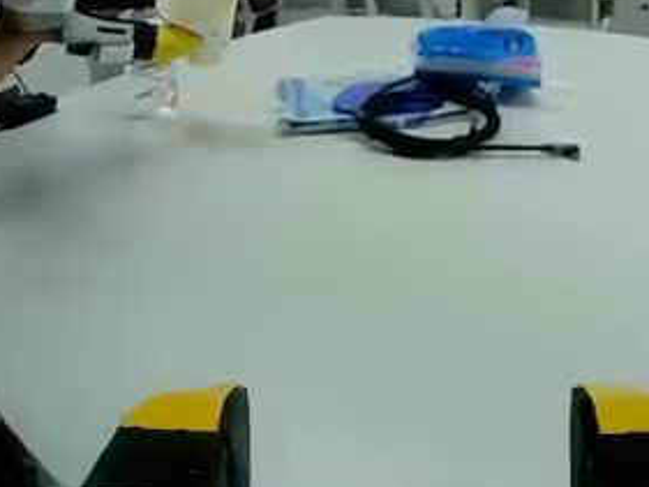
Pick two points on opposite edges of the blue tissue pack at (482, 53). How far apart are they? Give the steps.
True span ≈ 13.2 cm
Edges: (415, 48), (540, 59)
Apparent span = √((540 - 415)² + (59 - 48)²) = 125 px
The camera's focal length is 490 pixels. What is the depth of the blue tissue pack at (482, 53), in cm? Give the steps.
Distance = focal length · true span / apparent span = 490 · 13.2 / 125 = 51.7 cm
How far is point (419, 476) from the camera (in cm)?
14.1
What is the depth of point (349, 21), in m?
1.202
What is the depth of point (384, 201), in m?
0.320
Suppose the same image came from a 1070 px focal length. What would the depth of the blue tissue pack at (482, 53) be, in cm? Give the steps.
Distance = focal length · true span / apparent span = 1070 · 13.2 / 125 = 113.0 cm
